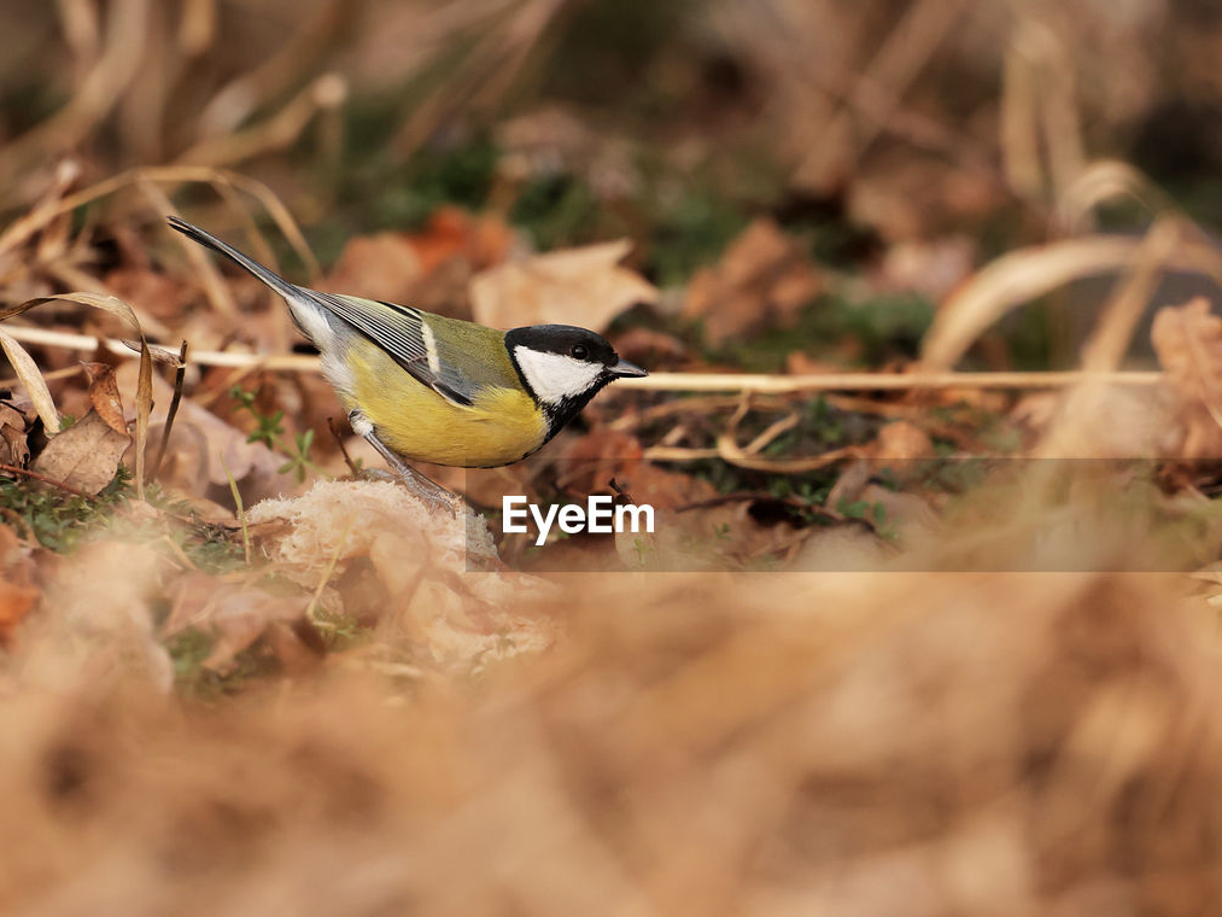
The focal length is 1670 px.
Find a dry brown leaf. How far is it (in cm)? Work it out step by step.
Position in the image: (560, 287)
Opposite edges: (472, 298), (647, 280)
Apparent span = sqrt((647 - 472)^2 + (298 - 280)^2) = 176 px
Real span: about 5.8 cm
Depth = focal length * real span / apparent span = 1670 * 5.8 / 176 = 55.0 cm
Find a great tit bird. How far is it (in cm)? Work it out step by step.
Position in the image: (443, 375)
Opposite edges: (174, 227), (577, 413)
Apparent span = sqrt((577 - 174)^2 + (413 - 227)^2) = 444 px
Real span: about 12.4 cm
Depth = focal length * real span / apparent span = 1670 * 12.4 / 444 = 46.6 cm
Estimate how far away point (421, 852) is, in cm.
27.6
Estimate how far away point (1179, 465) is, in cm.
48.2
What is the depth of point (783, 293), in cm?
64.7
